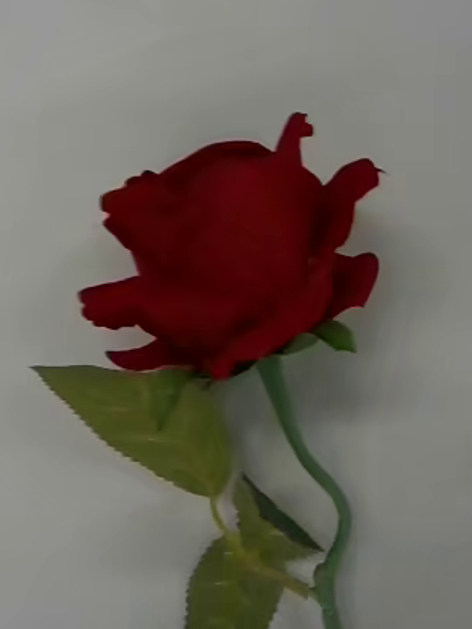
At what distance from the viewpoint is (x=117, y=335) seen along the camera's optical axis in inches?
8.61

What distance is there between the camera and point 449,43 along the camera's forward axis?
0.22m

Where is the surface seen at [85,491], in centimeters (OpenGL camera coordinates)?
(-5.5, -6.4, -21.7)

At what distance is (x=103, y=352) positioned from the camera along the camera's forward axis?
21.9 cm

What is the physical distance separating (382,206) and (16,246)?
0.443 ft

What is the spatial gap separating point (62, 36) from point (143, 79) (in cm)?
3.5

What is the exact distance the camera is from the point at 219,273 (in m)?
0.15

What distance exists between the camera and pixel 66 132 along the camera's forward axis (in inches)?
8.78

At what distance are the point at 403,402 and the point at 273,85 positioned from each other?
4.92 inches

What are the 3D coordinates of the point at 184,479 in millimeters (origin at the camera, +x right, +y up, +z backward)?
(-17, -56, -203)

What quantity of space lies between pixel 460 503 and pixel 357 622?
0.06 metres

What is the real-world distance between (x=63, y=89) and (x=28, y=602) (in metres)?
0.19

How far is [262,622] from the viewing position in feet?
0.69

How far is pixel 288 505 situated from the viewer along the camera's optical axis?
8.43 inches

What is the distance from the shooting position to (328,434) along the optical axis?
8.47 inches

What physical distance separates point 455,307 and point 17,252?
161 mm

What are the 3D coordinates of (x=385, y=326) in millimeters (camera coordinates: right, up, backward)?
(54, -4, -217)

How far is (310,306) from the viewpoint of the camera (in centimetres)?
15.0
